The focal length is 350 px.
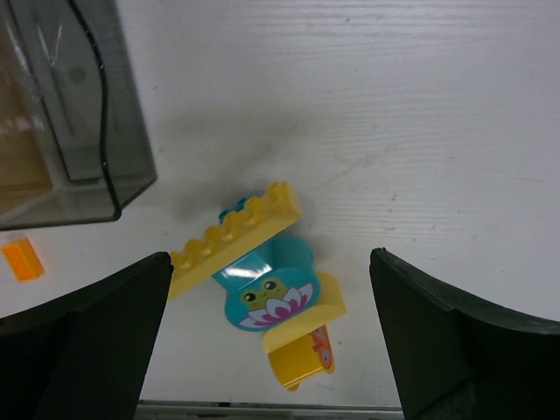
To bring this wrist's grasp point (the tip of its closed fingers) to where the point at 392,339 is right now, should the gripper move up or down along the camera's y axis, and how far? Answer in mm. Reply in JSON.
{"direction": "down", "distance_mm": 25}

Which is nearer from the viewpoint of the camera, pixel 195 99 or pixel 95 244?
pixel 195 99

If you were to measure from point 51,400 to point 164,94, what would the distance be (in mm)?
191

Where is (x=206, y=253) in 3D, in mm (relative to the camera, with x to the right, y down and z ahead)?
(-43, 23, 198)

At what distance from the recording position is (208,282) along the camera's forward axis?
27.4 cm

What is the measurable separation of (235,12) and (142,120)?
0.091 meters

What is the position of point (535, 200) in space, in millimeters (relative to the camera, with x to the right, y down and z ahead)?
(179, -8, 240)

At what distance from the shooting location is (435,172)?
0.771 feet

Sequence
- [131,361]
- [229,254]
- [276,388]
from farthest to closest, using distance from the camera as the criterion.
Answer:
[276,388] > [229,254] > [131,361]

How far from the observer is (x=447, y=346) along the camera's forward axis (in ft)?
0.261

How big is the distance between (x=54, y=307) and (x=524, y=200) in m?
0.277

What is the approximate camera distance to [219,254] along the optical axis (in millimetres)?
195

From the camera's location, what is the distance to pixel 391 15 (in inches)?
7.93

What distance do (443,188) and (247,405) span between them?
261 mm

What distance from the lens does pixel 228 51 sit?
0.212 metres

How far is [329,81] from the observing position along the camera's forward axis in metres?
0.216

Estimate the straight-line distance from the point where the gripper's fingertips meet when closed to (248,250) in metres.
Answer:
0.046

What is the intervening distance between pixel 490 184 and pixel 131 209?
25.6 centimetres

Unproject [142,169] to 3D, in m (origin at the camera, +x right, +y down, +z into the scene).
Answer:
(-0.098, -0.030, 0.242)

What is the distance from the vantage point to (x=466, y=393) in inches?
2.82

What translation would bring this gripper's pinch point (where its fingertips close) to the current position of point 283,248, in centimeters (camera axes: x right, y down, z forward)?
(0.7, 0.3, 7.2)

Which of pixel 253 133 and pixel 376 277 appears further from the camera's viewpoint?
pixel 253 133

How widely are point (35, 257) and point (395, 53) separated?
0.989ft

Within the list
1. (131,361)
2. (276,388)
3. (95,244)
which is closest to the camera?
(131,361)

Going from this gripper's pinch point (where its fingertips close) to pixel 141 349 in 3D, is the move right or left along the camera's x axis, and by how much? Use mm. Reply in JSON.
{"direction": "left", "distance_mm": 43}

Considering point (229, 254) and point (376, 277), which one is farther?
point (229, 254)

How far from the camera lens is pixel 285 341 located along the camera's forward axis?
0.231m
